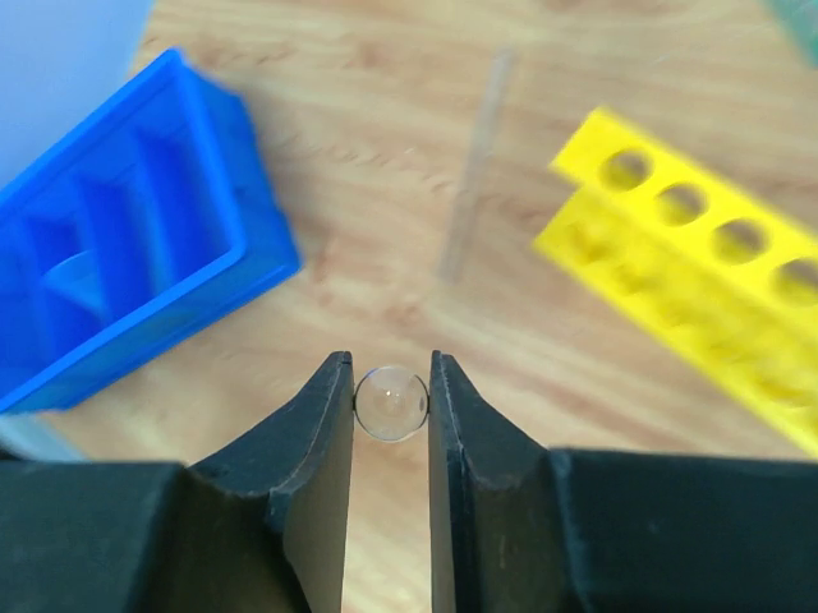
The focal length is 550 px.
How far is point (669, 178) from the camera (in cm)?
27.5
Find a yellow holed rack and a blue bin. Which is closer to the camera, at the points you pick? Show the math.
Yellow holed rack: at (809, 335), depth ≈ 24.4 cm
Blue bin: at (128, 242), depth ≈ 54.2 cm
Depths: 24.4 < 54.2
Answer: yellow holed rack
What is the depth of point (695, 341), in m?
0.33
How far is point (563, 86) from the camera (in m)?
0.39
